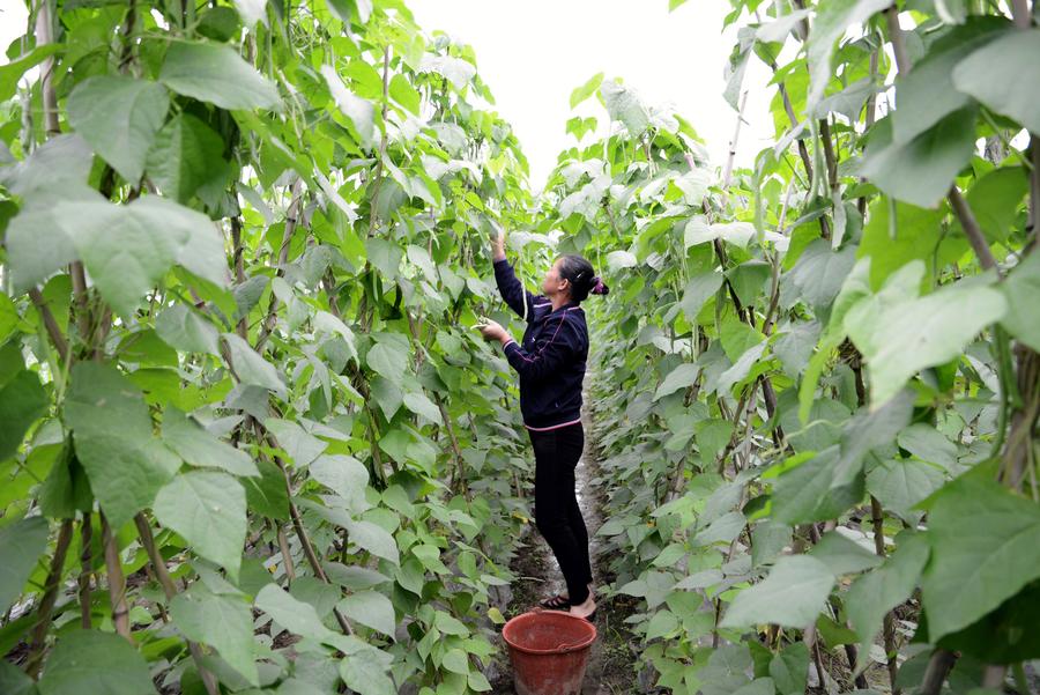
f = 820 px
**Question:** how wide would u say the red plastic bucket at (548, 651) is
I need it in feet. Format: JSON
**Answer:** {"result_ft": 1.0}

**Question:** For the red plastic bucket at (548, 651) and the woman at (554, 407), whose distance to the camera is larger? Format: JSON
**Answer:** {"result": "woman"}

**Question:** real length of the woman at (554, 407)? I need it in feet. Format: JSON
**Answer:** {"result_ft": 5.5}

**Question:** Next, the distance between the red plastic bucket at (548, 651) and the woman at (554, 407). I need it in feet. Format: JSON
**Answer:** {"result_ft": 3.4}

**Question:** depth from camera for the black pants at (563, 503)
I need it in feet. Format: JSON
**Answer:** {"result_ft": 11.7}

